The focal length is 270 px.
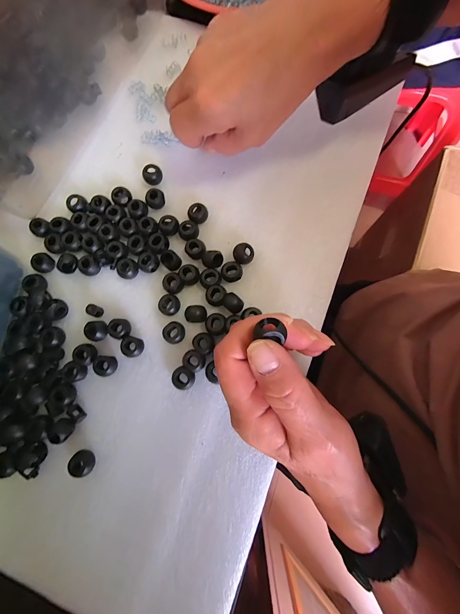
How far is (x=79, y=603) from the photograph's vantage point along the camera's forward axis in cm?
28.0

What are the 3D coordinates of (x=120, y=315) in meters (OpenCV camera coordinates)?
(-0.102, 0.008, 0.252)

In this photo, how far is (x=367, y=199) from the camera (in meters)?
1.47

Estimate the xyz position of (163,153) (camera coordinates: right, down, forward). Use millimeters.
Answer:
(-69, -160, 282)

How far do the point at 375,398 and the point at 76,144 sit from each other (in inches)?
16.88

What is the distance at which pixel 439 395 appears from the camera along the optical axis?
263mm

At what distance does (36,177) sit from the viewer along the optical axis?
0.27 meters

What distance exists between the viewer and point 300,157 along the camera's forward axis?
0.28 m

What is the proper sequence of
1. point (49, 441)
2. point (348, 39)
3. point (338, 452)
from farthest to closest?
point (49, 441), point (348, 39), point (338, 452)

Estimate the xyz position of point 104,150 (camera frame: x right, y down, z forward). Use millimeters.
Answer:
(-134, -166, 287)

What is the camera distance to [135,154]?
288 mm

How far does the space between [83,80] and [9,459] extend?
1.286 feet

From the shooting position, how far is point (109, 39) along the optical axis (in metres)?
0.32

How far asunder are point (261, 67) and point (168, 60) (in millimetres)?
200

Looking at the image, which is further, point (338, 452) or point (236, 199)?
point (236, 199)

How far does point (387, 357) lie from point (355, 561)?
19.8cm

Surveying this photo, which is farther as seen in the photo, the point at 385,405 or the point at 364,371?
the point at 364,371

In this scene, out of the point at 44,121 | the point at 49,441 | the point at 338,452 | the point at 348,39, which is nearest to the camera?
the point at 338,452

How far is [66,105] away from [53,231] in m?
0.15

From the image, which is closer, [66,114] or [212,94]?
[212,94]

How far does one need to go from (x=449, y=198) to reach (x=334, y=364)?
1.918 feet

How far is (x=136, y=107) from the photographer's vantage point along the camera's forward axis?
297 millimetres

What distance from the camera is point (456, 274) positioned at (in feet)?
1.32
